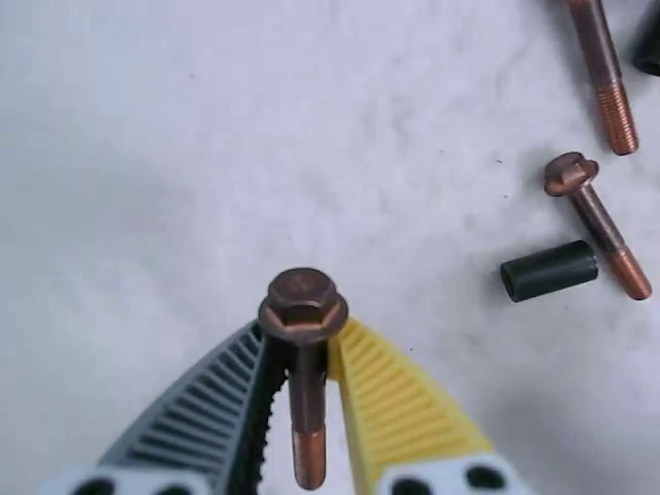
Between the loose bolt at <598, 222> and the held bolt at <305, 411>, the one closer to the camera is the held bolt.
